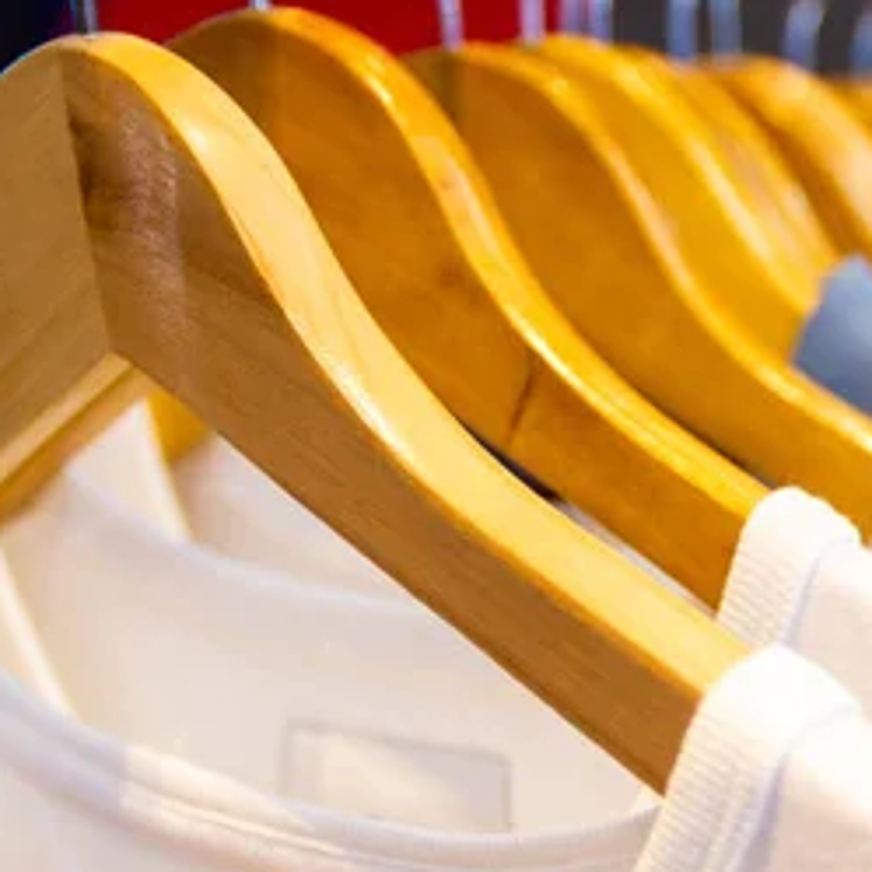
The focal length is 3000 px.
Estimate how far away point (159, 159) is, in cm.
53.4
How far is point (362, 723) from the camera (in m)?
0.670
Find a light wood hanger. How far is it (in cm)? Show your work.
Location: (467, 292)
Endpoints: (236, 19), (719, 593)
Apparent span = √((719 − 236)² + (593 − 19)²) = 750 px
Actual span ≈ 15.1 cm
Depth = focal length × actual span / apparent span = 3000 × 15.1 / 750 = 60.4 cm
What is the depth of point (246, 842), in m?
0.585
